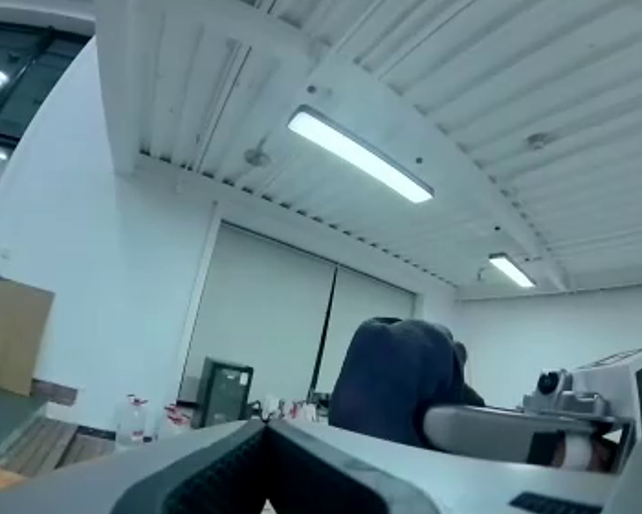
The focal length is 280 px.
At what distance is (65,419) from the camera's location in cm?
166.0

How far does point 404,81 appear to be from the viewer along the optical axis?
5.412 feet

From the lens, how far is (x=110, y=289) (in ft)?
7.375

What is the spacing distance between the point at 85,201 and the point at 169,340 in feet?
5.808

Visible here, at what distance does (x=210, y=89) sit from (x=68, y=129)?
206.7cm

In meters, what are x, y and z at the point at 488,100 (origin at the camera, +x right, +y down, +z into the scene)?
(1.114, -1.017, 1.632)

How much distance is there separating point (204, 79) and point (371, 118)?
122.2cm

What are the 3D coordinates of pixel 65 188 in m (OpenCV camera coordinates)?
(-2.630, -0.815, 2.140)

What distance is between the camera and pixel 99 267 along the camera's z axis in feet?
7.303

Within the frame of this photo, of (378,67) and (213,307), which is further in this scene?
(213,307)

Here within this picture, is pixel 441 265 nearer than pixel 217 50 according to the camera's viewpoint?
No

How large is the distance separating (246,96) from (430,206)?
2.091 metres

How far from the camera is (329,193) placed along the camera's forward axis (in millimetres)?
3052

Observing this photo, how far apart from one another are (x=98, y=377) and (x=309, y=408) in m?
2.551

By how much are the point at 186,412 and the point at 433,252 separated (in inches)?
150.69

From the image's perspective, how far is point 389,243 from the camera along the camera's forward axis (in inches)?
157.69

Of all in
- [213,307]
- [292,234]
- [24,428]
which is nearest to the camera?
[24,428]

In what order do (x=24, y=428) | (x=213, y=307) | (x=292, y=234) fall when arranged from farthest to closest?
(x=292, y=234), (x=213, y=307), (x=24, y=428)

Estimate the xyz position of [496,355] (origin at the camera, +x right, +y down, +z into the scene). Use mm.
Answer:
(3147, 1636, 4488)

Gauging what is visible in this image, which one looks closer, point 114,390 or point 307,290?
point 114,390

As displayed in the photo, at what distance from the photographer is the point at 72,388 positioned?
178.2 cm

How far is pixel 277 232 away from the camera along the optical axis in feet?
11.523

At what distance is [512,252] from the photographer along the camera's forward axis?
137.96 inches
